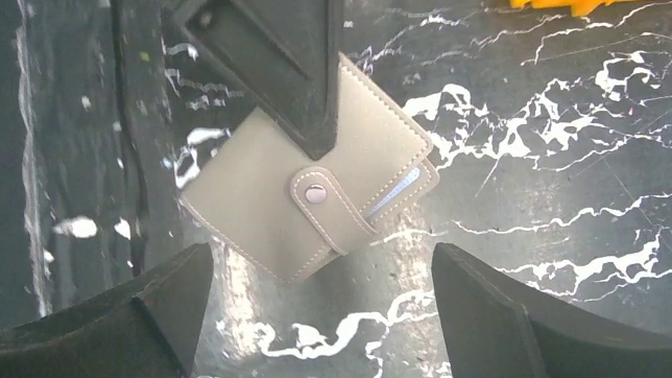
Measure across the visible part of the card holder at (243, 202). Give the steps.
Real size ≈ 10.5 cm
Edge pixels: (239, 253), (392, 100)
Size in the image = √((392 − 239)² + (253 − 100)²) = 216 px
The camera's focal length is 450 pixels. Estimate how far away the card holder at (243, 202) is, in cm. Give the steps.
Distance from the camera = focal length × real size / size in the image = 450 × 10.5 / 216 = 21.9 cm
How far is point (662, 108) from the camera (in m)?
0.321
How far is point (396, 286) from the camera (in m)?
0.311
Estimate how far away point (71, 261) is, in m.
0.316
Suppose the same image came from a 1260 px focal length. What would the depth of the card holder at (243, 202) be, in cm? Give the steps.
Distance from the camera = focal length × real size / size in the image = 1260 × 10.5 / 216 = 61.2 cm
